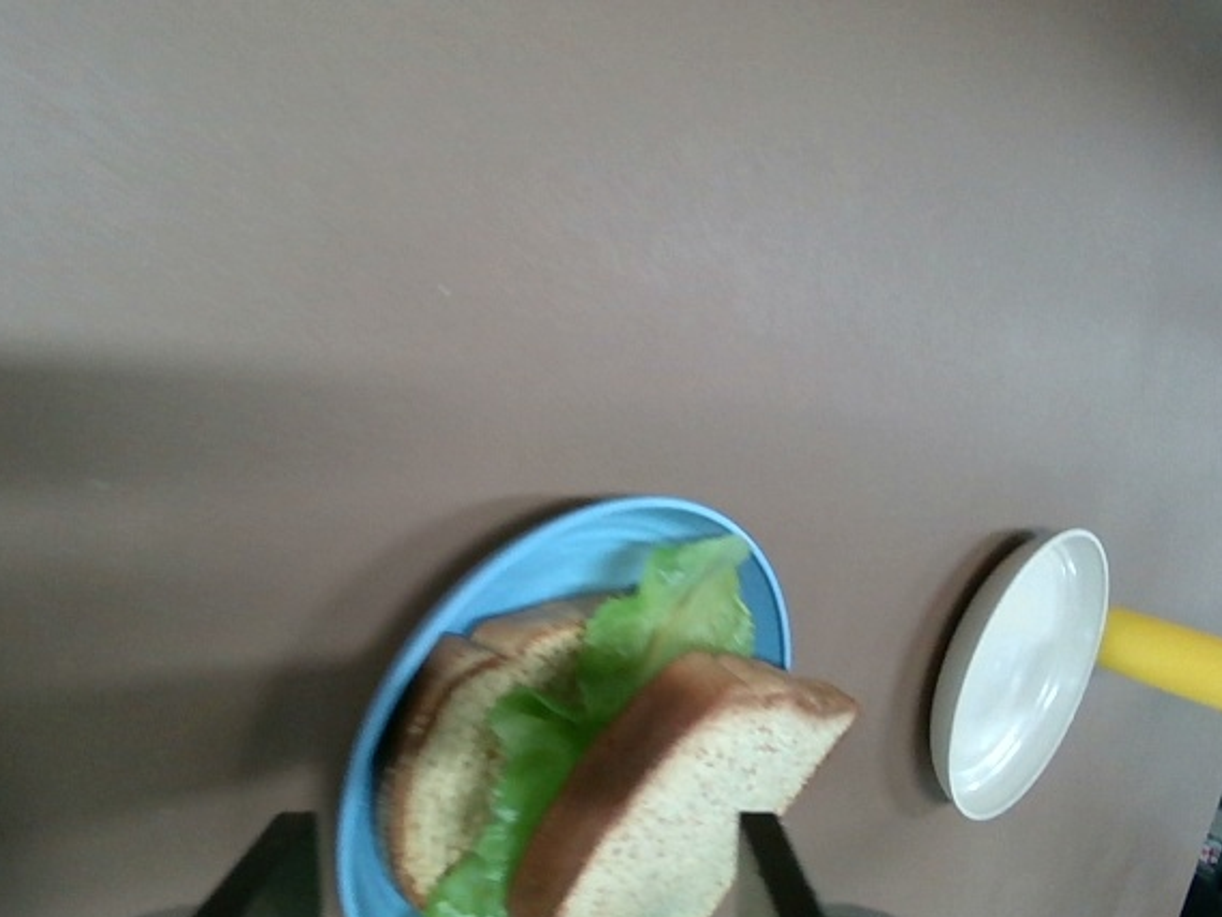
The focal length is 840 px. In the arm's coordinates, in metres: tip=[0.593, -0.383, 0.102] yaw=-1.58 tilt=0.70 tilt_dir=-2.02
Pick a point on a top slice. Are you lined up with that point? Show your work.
Top slice: at (673, 806)
Spot straight below the gripper: (328, 641)
Error right in the picture ~ 0.058 m
Error up in the picture ~ -0.035 m
Picture right, in the arm's axes = (cos(yaw), sin(yaw)) = (cos(-1.58), sin(-1.58)) = (-0.009, -1.000)
Picture up, in the arm's axes = (-sin(yaw), cos(yaw)) = (1.000, -0.009)
Move = error right * picture right + error up * picture up = 0.058 * (-0.009, -1.000) + (-0.035) * (1.000, -0.009) = (-0.036, -0.058) m
Target = tip + move = (0.593, -0.383) + (-0.036, -0.058) = (0.557, -0.441) m
Length of the move = sqrt((-0.036)**2 + (-0.058)**2) = 0.068 m
Lined up (within 0.02 m)? 0.068 >= 0.02, so no
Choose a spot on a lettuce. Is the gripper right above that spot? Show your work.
Lettuce: at (630, 653)
Spot straight below the gripper: (328, 641)
Error right in the picture ~ 0.091 m
Error up in the picture ~ -0.024 m
Picture right, in the arm's axes = (cos(yaw), sin(yaw)) = (cos(-1.58), sin(-1.58)) = (-0.009, -1.000)
Picture up, in the arm's axes = (-sin(yaw), cos(yaw)) = (1.000, -0.009)
Move = error right * picture right + error up * picture up = 0.091 * (-0.009, -1.000) + (-0.024) * (1.000, -0.009) = (-0.025, -0.091) m
Target = tip + move = (0.593, -0.383) + (-0.025, -0.091) = (0.568, -0.474) m
Length of the move = sqrt((-0.025)**2 + (-0.091)**2) = 0.094 m
Lined up (within 0.02 m)? 0.094 >= 0.02, so no
